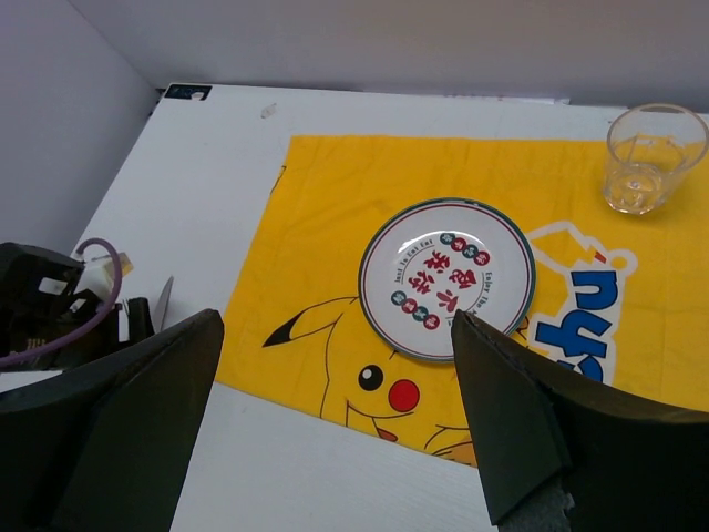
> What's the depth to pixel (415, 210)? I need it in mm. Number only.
539
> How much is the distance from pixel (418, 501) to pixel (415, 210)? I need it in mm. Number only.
325
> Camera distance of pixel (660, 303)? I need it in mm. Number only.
429
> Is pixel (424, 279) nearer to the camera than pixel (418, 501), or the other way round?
pixel (418, 501)
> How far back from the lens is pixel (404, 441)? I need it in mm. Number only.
456
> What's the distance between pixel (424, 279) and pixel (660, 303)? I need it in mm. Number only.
240
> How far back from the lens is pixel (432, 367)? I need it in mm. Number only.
476
